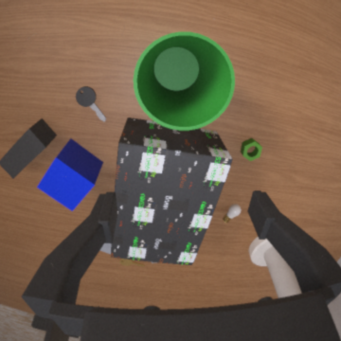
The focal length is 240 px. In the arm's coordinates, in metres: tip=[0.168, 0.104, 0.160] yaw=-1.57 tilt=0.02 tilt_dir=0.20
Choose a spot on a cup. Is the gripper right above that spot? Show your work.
Cup: at (184, 81)
Spot straight below the gripper: (170, 107)
Offset right in the picture ≈ 0.016 m
Offset up in the picture ≈ 0.034 m
Picture right, in the arm's axes = (cos(yaw), sin(yaw)) = (cos(-1.57), sin(-1.57)) = (0.001, -1.000)
Picture up, in the arm's axes = (-sin(yaw), cos(yaw)) = (1.000, 0.001)
Move = offset right × picture right + offset up × picture up = 0.016 × (0.001, -1.000) + 0.034 × (1.000, 0.001) = (0.034, -0.016) m
Goal = tip + move = (0.168, 0.104) + (0.034, -0.016) = (0.202, 0.088) m
Length of the move = √(0.034² + (-0.016)²) = 0.038 m
Lined up (within 0.02 m)? 0.038 ≥ 0.02, so no
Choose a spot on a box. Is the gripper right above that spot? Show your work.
Box: at (166, 190)
Spot straight below the gripper: (170, 107)
Offset right in the picture ≈ -0.006 m
Offset up in the picture ≈ -0.069 m
Picture right, in the arm's axes = (cos(yaw), sin(yaw)) = (cos(-1.57), sin(-1.57)) = (0.001, -1.000)
Picture up, in the arm's axes = (-sin(yaw), cos(yaw)) = (1.000, 0.001)
Move = offset right × picture right + offset up × picture up = -0.006 × (0.001, -1.000) + (-0.069) × (1.000, 0.001) = (-0.069, 0.006) m
Goal = tip + move = (0.168, 0.104) + (-0.069, 0.006) = (0.099, 0.110) m
Length of the move = √((-0.069)² + 0.006²) = 0.069 m
Lined up (within 0.02 m)? 0.069 ≥ 0.02, so no
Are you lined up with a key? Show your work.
Key: at (89, 100)
Spot straight below the gripper: (170, 107)
Offset right in the picture ≈ -0.099 m
Offset up in the picture ≈ 0.012 m
Picture right, in the arm's axes = (cos(yaw), sin(yaw)) = (cos(-1.57), sin(-1.57)) = (0.001, -1.000)
Picture up, in the arm's axes = (-sin(yaw), cos(yaw)) = (1.000, 0.001)
Move = offset right × picture right + offset up × picture up = -0.099 × (0.001, -1.000) + 0.012 × (1.000, 0.001) = (0.012, 0.099) m
Goal = tip + move = (0.168, 0.104) + (0.012, 0.099) = (0.180, 0.203) m
Length of the move = √(0.012² + 0.099²) = 0.100 m
Lined up (within 0.02 m)? 0.100 ≥ 0.02, so no
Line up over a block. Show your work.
Block: at (71, 175)
Spot straight below the gripper: (170, 107)
Offset right in the picture ≈ -0.118 m
Offset up in the picture ≈ -0.063 m
Picture right, in the arm's axes = (cos(yaw), sin(yaw)) = (cos(-1.57), sin(-1.57)) = (0.001, -1.000)
Picture up, in the arm's axes = (-sin(yaw), cos(yaw)) = (1.000, 0.001)
Move = offset right × picture right + offset up × picture up = -0.118 × (0.001, -1.000) + (-0.063) × (1.000, 0.001) = (-0.063, 0.118) m
Goal = tip + move = (0.168, 0.104) + (-0.063, 0.118) = (0.105, 0.222) m
Length of the move = √((-0.063)² + 0.118²) = 0.134 m
Lined up to begin with (within 0.02 m)? 0.134 ≥ 0.02, so no
